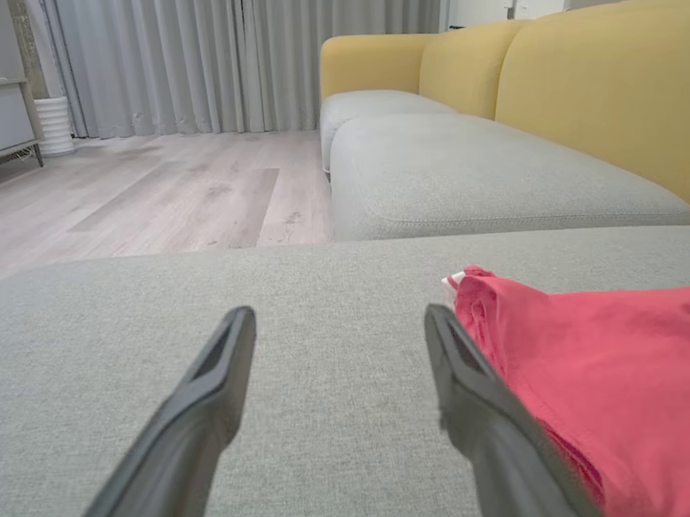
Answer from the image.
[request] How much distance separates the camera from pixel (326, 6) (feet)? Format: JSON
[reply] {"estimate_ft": 10.8}
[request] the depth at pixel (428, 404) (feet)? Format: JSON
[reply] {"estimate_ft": 0.8}
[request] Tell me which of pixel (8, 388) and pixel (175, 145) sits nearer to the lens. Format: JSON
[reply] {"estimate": "pixel (8, 388)"}
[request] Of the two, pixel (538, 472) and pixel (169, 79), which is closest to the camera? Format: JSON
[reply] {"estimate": "pixel (538, 472)"}
